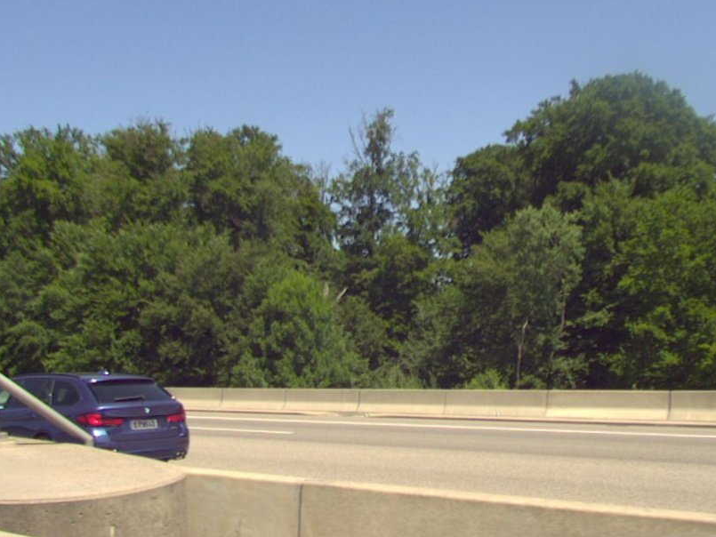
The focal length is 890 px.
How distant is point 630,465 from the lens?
13.3m

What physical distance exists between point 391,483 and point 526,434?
30.9 ft

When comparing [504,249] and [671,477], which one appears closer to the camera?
[671,477]

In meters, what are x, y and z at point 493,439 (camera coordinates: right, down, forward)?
(2.85, 3.54, 18.67)

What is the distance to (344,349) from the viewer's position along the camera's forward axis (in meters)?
60.3

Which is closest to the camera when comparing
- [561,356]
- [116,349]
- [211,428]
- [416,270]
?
[211,428]

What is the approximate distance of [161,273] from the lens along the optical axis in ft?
218

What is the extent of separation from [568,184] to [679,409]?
155ft

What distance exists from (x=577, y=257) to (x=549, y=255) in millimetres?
6739

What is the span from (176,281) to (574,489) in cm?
5629

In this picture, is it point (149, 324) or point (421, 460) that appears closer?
point (421, 460)

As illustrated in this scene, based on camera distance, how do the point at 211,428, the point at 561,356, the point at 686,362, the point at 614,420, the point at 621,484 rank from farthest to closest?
the point at 561,356 > the point at 686,362 > the point at 614,420 > the point at 621,484 > the point at 211,428

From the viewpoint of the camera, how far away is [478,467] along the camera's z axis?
43.7ft

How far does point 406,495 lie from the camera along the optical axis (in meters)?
10.3

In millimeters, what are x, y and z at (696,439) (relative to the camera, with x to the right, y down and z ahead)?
(6869, 3397, 18042)

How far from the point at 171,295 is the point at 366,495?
55.1 meters

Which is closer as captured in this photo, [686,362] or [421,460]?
[421,460]

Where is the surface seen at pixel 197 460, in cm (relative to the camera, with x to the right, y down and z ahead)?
(-173, 201, 935)

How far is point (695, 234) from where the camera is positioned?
56790 mm

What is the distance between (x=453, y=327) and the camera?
6151 cm

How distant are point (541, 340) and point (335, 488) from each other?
51.2 meters

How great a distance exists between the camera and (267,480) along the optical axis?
29.9ft

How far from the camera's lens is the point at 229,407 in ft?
30.8
